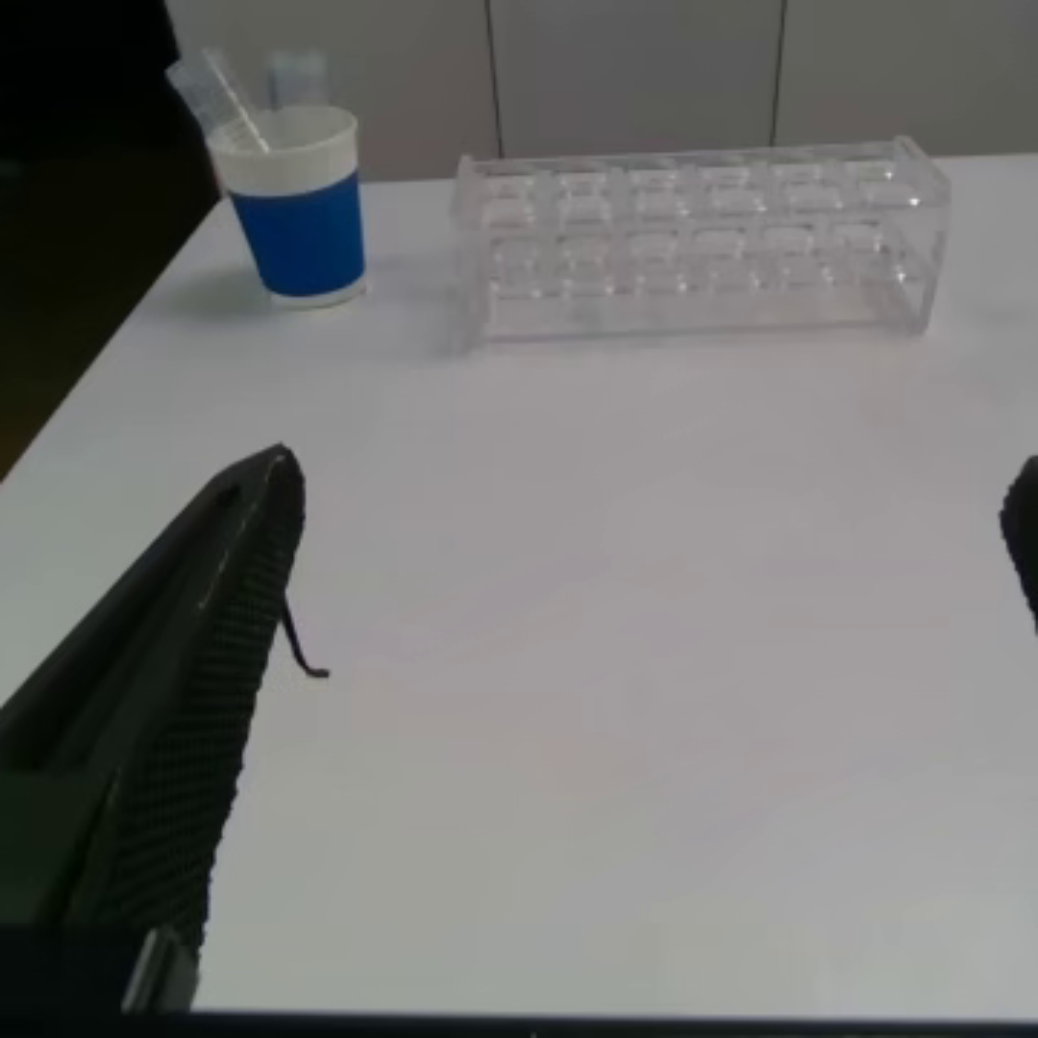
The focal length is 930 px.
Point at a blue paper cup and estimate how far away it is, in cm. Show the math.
Location: (289, 185)
Opposite edges: (281, 111), (293, 306)
Apparent span = sqrt((293 - 281)**2 + (306 - 111)**2) = 195 px
Real span ~ 10.5 cm
Distance from the camera = focal length * real span / apparent span = 930 * 10.5 / 195 = 50.1 cm
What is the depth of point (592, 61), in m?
1.265
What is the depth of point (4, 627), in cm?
34.7
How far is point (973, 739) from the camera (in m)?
0.290
